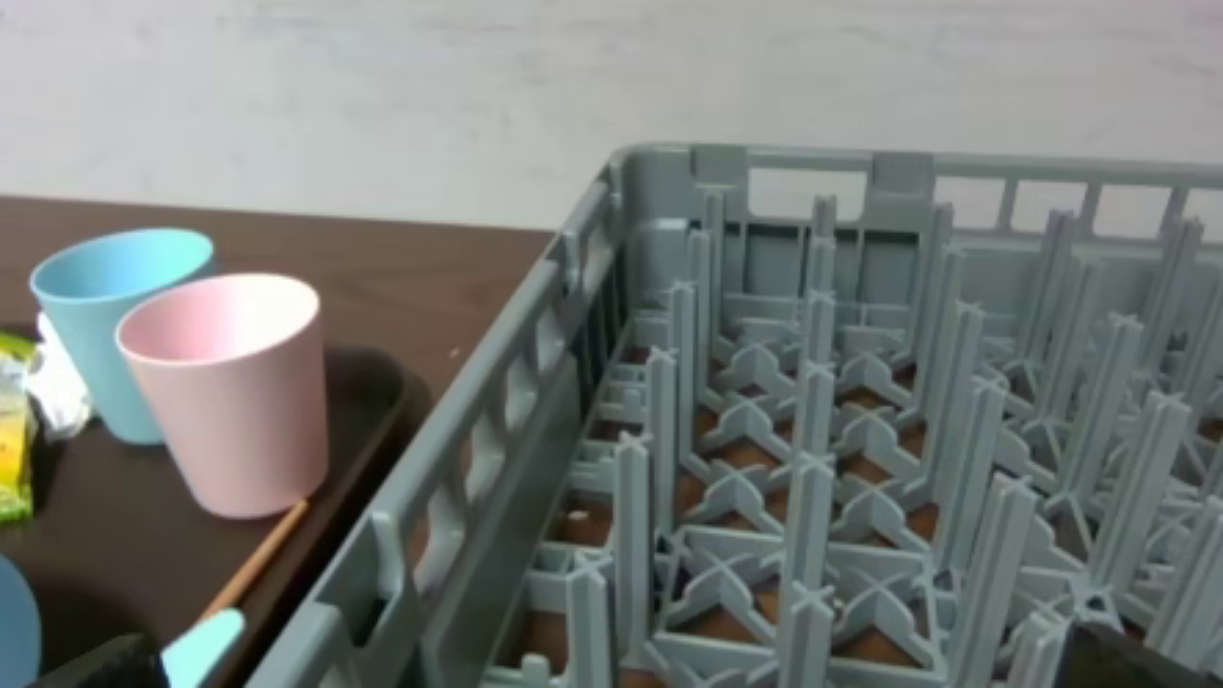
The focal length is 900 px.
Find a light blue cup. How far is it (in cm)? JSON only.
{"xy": [117, 269], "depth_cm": 42.0}
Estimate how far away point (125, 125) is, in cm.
68.7
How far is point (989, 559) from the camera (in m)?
0.25
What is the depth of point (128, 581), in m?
0.34
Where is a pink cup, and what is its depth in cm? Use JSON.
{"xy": [213, 399], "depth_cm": 33.2}
